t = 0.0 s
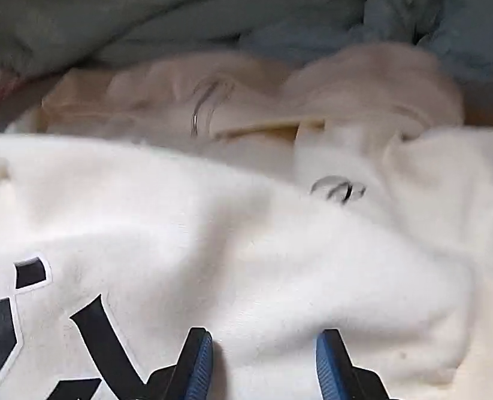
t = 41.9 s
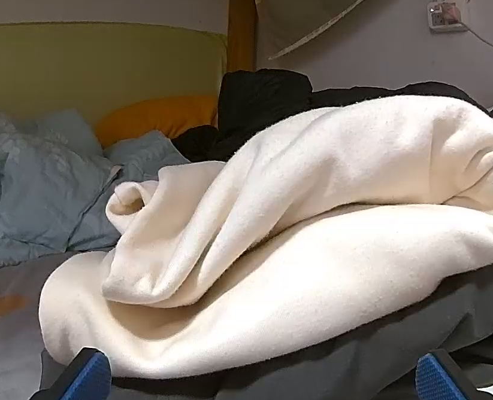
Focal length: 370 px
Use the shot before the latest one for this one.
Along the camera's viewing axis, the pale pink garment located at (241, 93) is 38.3 centimeters out.
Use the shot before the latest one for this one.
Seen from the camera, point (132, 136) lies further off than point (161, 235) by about 21.8 centimeters.
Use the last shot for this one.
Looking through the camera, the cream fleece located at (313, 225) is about 19.2 centimeters away.
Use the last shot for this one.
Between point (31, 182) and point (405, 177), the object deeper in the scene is point (31, 182).
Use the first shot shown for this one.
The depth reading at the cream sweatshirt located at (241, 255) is 14.8 centimeters.
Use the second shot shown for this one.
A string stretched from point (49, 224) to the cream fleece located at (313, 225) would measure 52.6 centimeters.
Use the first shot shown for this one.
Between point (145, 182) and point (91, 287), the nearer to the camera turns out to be point (91, 287).
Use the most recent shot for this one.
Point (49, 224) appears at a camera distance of 56.4 centimeters.
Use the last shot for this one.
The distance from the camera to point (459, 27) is 72.1 centimeters.
